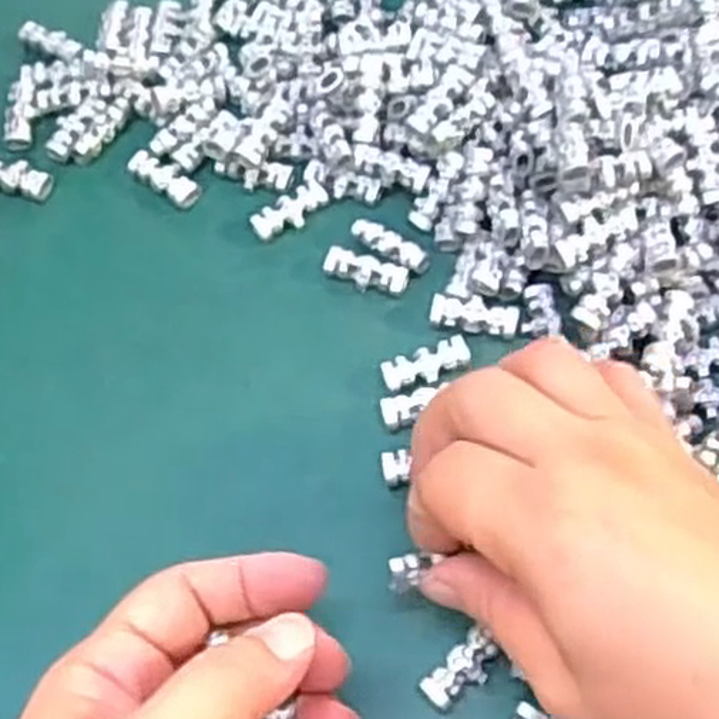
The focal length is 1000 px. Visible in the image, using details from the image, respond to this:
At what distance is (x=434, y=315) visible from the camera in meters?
0.345

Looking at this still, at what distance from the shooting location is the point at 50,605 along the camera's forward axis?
0.317 m

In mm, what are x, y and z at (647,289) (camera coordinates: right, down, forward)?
(95, -23, 334)

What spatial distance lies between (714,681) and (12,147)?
31.6 centimetres

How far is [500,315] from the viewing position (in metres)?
0.344

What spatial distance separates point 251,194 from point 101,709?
0.673ft

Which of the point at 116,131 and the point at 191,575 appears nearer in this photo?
the point at 191,575

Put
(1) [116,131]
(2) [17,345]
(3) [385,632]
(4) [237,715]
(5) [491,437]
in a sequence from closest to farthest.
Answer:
1. (4) [237,715]
2. (5) [491,437]
3. (3) [385,632]
4. (2) [17,345]
5. (1) [116,131]

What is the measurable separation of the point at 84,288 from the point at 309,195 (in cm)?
9.0

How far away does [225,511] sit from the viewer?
1.083 feet

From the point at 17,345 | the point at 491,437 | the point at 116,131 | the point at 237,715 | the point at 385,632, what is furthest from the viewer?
the point at 116,131

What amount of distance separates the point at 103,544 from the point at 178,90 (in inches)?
7.10

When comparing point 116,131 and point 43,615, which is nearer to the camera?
point 43,615

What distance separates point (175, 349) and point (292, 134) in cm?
9.6

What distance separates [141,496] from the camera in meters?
0.332

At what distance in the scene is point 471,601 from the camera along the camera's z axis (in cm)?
27.2

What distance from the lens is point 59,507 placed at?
329mm

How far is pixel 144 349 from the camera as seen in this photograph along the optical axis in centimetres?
35.4

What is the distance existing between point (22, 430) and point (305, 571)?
0.124 meters

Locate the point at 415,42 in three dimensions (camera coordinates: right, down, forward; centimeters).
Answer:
(2.2, -12.4, 39.1)

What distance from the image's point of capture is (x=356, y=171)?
0.372 m

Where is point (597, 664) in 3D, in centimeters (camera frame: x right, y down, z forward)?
(5.3, 6.9, 22.7)

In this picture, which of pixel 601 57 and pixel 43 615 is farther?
pixel 601 57
